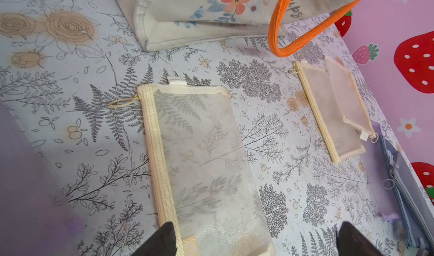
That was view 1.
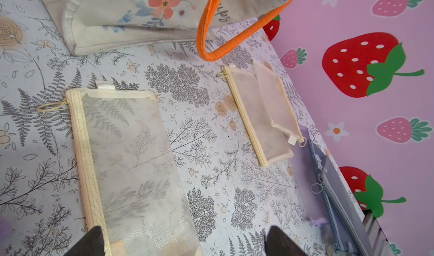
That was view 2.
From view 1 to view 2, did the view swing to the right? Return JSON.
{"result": "yes"}

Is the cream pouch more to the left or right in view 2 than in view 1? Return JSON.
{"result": "left"}

